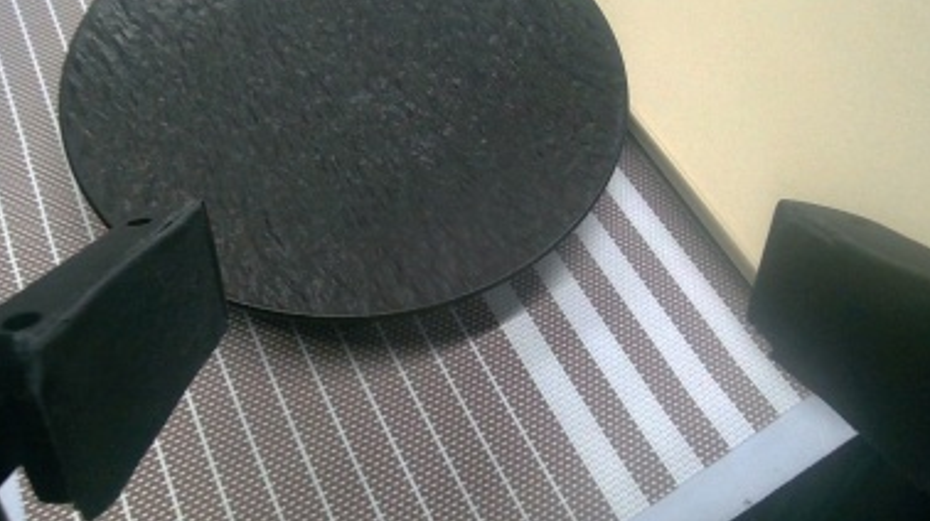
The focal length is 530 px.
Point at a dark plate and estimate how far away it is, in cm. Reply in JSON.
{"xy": [382, 111], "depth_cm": 21.1}
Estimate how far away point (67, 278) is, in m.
0.06
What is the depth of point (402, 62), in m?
0.22
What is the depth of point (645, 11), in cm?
25.7
